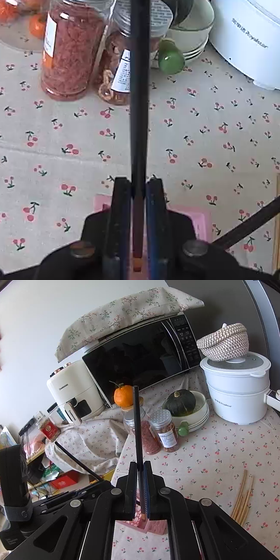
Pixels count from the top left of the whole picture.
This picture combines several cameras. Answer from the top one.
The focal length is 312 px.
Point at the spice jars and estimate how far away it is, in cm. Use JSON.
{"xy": [77, 30], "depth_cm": 27.1}
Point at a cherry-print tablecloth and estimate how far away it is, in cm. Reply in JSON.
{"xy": [29, 160], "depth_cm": 28.4}
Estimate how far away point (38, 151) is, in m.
0.29
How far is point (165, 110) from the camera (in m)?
0.38
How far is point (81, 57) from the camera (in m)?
0.30
